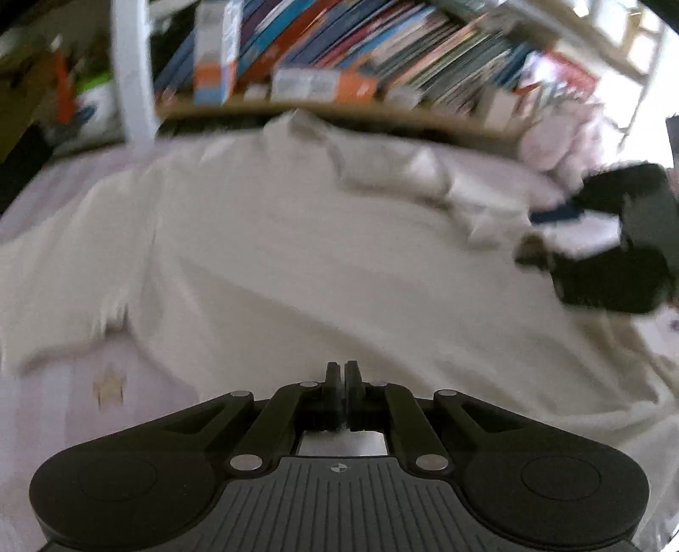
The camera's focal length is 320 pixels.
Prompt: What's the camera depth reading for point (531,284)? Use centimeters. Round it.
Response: Roughly 26 centimeters.

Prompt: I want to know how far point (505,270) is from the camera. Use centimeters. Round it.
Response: Roughly 27 centimeters.

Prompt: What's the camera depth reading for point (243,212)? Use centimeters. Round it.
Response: Roughly 26 centimeters.

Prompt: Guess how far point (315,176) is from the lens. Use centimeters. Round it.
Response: Roughly 31 centimeters.

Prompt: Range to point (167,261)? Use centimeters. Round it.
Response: Roughly 22 centimeters.

